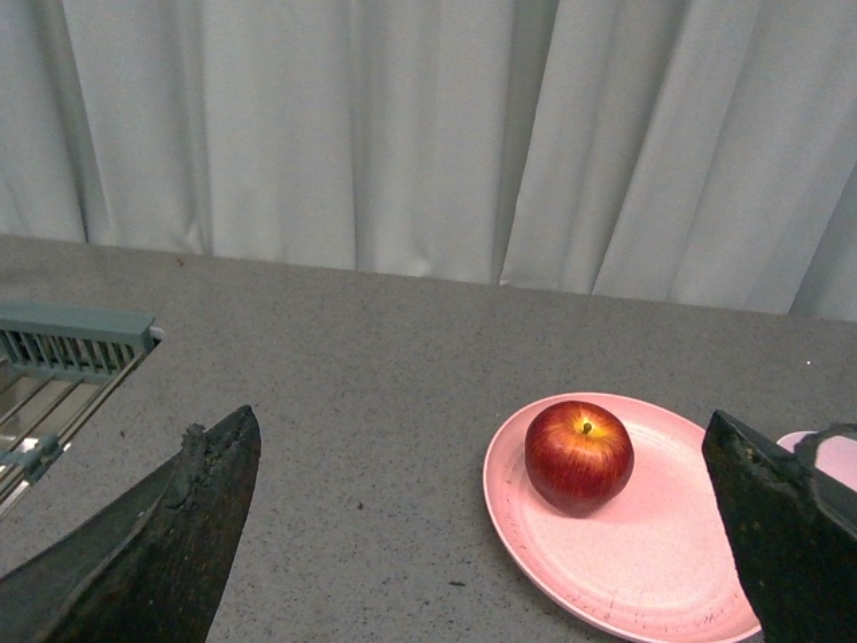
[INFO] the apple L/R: right
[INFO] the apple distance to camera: 38 cm
